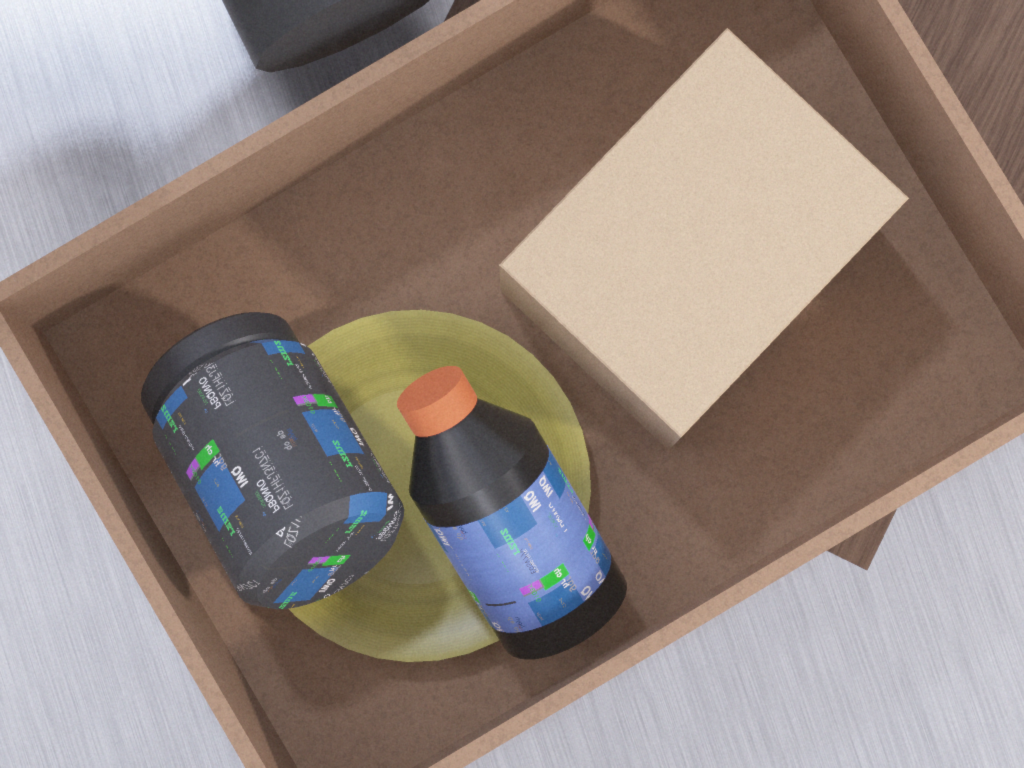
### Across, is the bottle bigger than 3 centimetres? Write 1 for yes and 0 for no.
1

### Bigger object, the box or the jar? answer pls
The box.

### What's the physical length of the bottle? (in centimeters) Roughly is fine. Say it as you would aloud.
Thirteen centimetres.

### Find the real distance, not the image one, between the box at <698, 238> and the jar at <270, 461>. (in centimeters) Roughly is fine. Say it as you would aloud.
Twenty centimetres.

